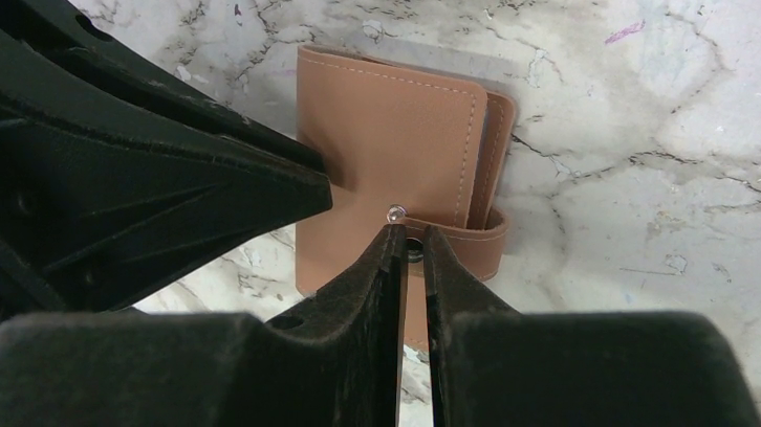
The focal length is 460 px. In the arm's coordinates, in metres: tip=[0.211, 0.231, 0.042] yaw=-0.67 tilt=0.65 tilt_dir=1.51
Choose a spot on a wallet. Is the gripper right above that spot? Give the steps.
Wallet: pixel (404, 126)
Spot straight below the gripper: (447, 203)
Offset right in the image: about -0.007 m
Offset up in the image: about 0.034 m
Image right, in the arm's axes = (cos(yaw), sin(yaw)) = (cos(-0.67), sin(-0.67)) = (0.784, -0.621)
Image up, in the arm's axes = (-sin(yaw), cos(yaw)) = (0.621, 0.784)
Move = offset right * image right + offset up * image up = -0.007 * (0.784, -0.621) + 0.034 * (0.621, 0.784) = (0.016, 0.031) m
Target = tip + move = (0.211, 0.231) + (0.016, 0.031) = (0.227, 0.262) m
Length of the move = sqrt(0.016^2 + 0.031^2) = 0.035 m
Lined up (within 0.02 m)? 0.035 >= 0.02, so no
